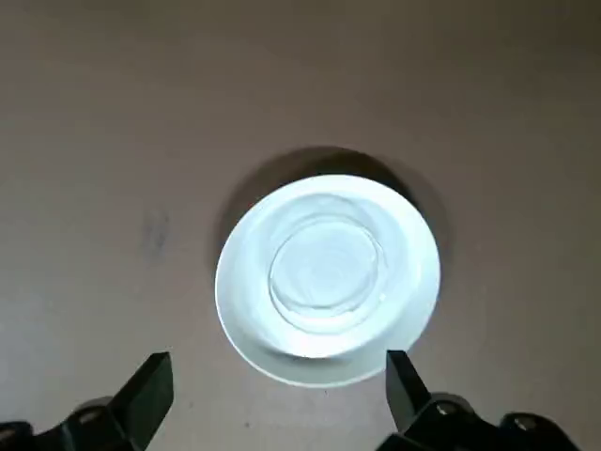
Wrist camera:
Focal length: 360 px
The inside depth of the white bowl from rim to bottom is 16 millimeters.
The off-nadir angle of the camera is 17°.
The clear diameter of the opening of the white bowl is 177 millimeters.
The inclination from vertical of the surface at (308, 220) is 85°.
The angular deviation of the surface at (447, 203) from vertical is 90°.
